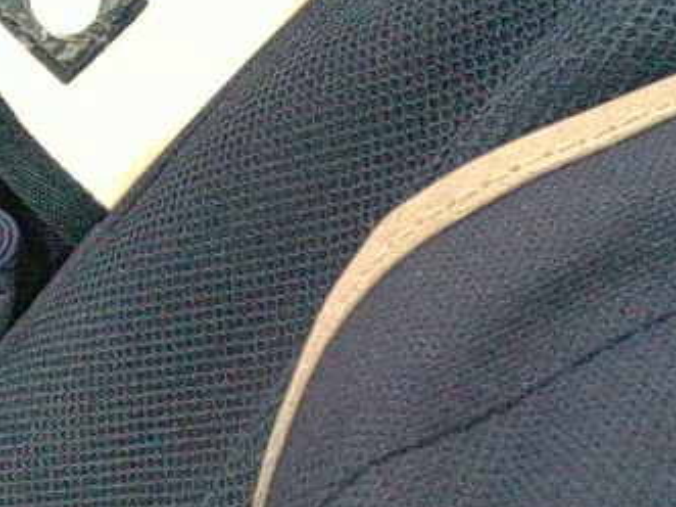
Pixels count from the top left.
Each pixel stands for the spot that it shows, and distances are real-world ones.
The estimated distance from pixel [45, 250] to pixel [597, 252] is 0.142 m.
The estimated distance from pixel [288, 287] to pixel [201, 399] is 0.024 m.
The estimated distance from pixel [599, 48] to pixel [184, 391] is 0.083 m.
